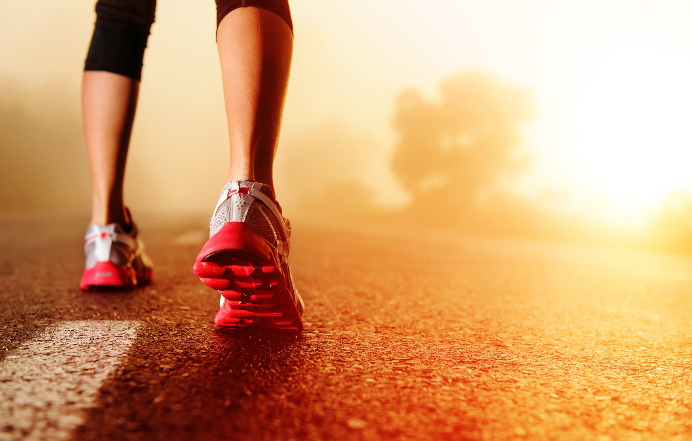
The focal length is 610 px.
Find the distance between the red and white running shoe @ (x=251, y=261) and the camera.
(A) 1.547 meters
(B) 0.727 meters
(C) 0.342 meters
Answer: B
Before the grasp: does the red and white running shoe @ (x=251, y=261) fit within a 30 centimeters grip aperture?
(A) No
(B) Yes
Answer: B
